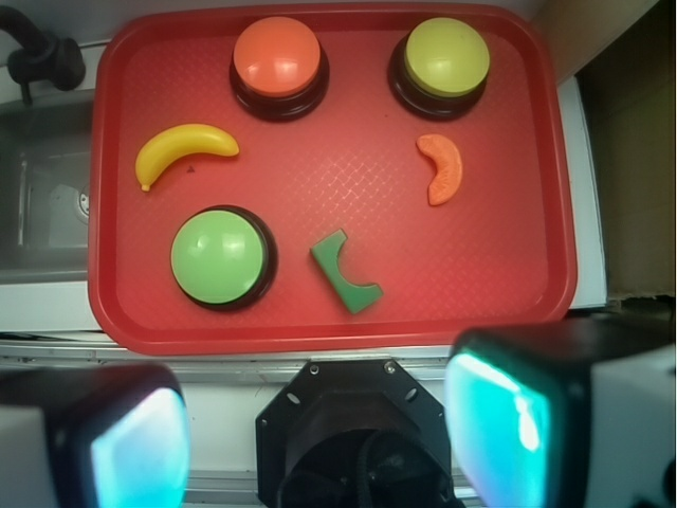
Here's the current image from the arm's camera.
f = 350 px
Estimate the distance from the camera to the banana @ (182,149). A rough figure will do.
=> 28 centimeters
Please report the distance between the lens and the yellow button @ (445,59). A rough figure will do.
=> 27 centimeters
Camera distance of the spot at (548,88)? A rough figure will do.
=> 30 centimeters
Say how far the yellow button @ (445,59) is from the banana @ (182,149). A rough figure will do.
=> 23 centimeters
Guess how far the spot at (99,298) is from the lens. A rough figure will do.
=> 27 centimeters
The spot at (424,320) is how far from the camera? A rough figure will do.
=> 29 centimeters
